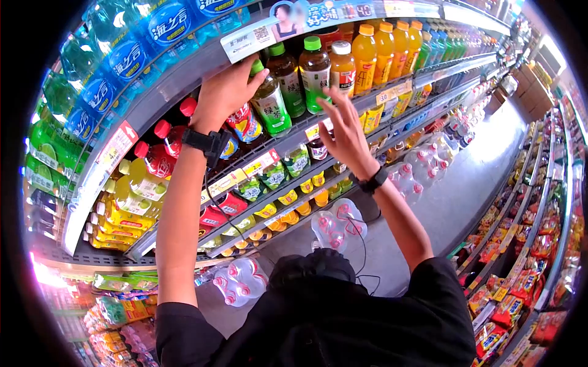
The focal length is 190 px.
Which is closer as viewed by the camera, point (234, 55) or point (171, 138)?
point (234, 55)

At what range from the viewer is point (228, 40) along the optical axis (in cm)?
16.1

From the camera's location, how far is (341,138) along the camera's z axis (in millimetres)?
326

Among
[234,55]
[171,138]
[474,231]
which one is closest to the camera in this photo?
[234,55]

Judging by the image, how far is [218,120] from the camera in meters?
0.231

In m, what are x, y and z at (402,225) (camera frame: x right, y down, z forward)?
(0.181, 0.072, 0.339)

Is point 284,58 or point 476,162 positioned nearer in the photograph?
point 284,58

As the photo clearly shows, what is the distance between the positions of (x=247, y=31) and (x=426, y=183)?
61.76 inches

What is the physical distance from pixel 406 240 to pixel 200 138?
40.8 centimetres

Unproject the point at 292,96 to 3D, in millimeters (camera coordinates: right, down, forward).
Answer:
(-43, -214, 395)

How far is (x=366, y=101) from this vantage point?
1.553 feet

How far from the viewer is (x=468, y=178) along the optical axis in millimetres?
1476

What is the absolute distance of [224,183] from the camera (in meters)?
0.446

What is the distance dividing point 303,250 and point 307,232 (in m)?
0.238

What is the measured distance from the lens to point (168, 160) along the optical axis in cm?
28.6

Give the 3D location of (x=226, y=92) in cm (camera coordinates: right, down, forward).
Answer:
(-12.3, -14.1, 22.8)

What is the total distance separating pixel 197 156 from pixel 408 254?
0.423 meters

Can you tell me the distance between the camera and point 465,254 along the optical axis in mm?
1077

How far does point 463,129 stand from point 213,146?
229.6 cm

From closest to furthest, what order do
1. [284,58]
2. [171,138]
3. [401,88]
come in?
[171,138] → [284,58] → [401,88]

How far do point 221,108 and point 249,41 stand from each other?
0.104m

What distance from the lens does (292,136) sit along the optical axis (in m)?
0.455

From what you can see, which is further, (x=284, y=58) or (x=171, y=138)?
(x=284, y=58)
